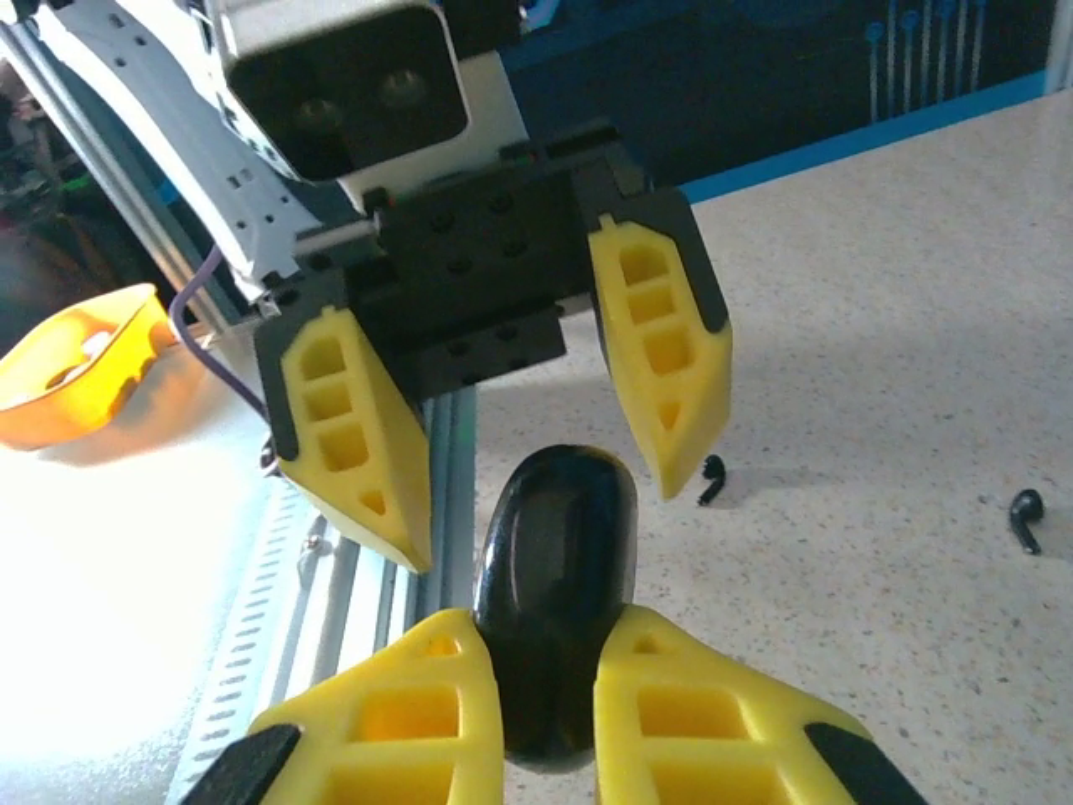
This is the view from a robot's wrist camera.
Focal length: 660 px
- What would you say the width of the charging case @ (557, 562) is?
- about 1.9 centimeters
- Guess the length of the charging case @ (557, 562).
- about 4.4 centimeters
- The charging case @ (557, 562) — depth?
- about 8.5 centimeters
